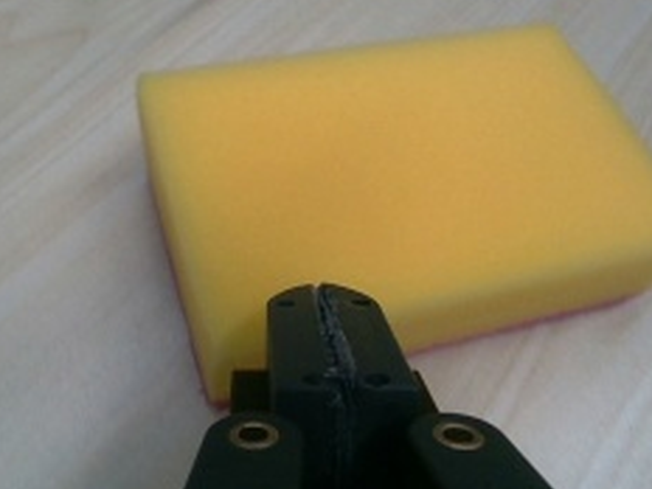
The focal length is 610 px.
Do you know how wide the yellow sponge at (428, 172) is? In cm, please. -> 7.0
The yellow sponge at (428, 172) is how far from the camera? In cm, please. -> 11.6
